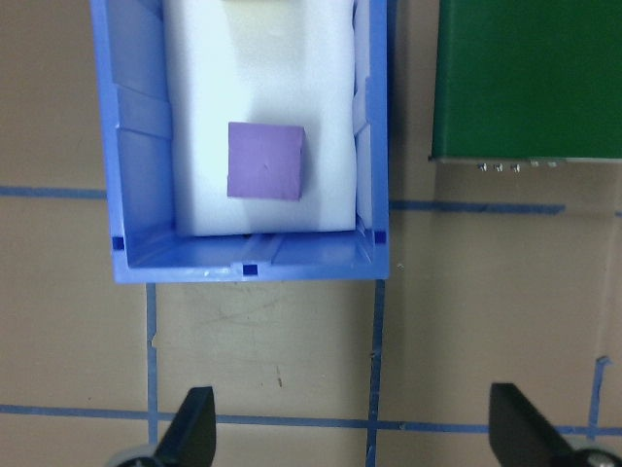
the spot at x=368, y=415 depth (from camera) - 0.485 metres
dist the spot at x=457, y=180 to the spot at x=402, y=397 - 0.235 metres
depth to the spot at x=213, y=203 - 0.416 metres
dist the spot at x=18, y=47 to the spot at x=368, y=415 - 0.516 metres
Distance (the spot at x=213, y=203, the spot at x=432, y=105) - 0.231 metres
